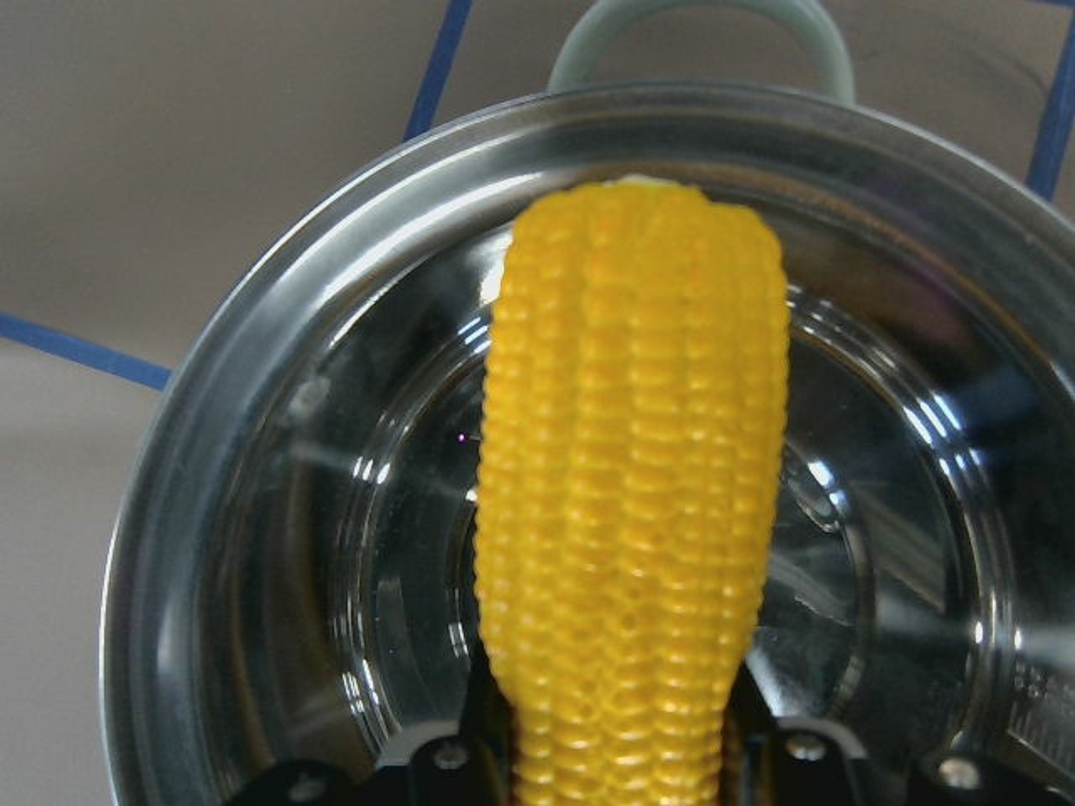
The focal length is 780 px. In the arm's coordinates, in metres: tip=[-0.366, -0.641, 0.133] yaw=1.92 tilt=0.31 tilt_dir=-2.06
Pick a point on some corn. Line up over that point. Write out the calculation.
Corn: pixel (632, 427)
Where the gripper would land: (602, 684)
Error right in the image ≈ 0.012 m
Error up in the image ≈ 0.050 m
Image right, in the arm's axes = (cos(yaw), sin(yaw)) = (cos(1.92), sin(1.92)) = (-0.342, 0.940)
Image up, in the arm's axes = (-sin(yaw), cos(yaw)) = (-0.940, -0.342)
Move = error right · image right + error up · image up = 0.012 · (-0.342, 0.940) + 0.050 · (-0.940, -0.342) = (-0.051, -0.006) m
Target = tip + move = (-0.366, -0.641) + (-0.051, -0.006) = (-0.417, -0.647) m
Distance to move = √((-0.051)² + (-0.006)²) = 0.051 m
Already lined up (within 0.02 m)? 0.051 ≥ 0.02, so no
